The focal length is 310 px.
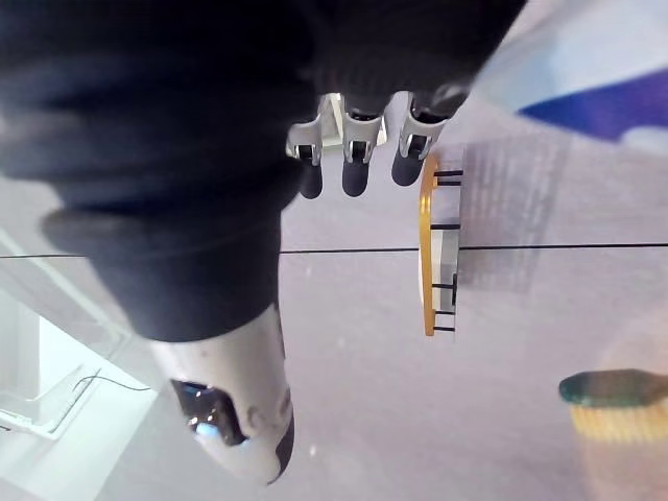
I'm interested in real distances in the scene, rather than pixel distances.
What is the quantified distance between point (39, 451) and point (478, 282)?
1.988 meters

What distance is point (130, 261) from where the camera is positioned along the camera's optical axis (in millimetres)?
52

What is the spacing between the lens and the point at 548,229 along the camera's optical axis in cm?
46.1

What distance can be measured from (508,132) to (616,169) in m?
0.137

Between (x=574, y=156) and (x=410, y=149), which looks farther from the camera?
(x=574, y=156)

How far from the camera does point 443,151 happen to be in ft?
1.411

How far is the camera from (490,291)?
0.573 meters

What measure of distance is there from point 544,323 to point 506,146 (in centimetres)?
36.3

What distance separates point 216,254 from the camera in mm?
56

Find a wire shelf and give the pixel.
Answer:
[429, 244]

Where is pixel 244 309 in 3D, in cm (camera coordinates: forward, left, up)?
(6.3, 1.6, -0.9)

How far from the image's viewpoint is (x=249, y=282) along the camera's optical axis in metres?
0.061

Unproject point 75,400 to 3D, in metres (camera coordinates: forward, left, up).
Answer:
(1.510, 1.195, -0.661)

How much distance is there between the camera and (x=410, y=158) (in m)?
0.192

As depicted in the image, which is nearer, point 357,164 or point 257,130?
point 257,130

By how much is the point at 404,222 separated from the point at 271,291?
1.596 ft

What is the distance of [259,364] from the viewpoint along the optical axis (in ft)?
0.229

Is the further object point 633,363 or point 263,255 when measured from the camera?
point 633,363
